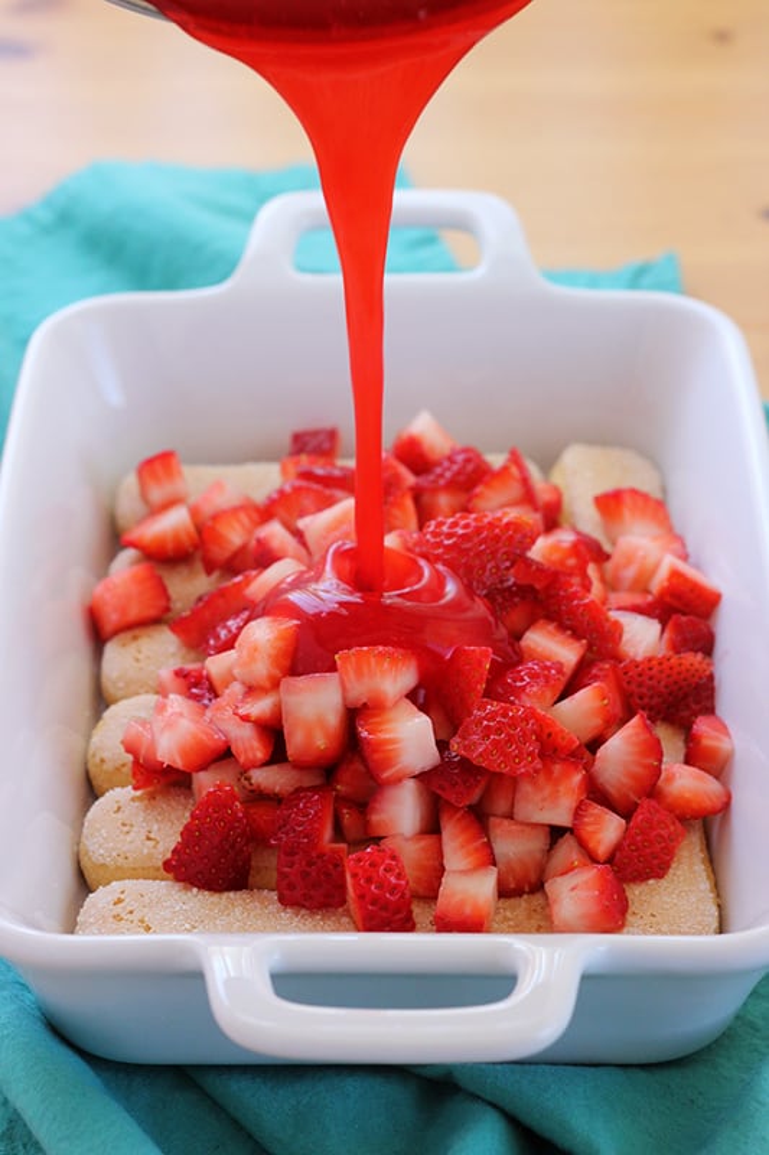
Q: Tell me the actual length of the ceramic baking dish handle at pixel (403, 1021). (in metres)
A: Approx. 0.087 meters.
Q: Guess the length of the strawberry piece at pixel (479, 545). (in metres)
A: Approx. 0.034 meters.
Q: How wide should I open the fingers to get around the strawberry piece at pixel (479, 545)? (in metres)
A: Approx. 0.024 meters.
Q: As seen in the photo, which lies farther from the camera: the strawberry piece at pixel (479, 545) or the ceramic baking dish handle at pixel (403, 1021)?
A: The strawberry piece.
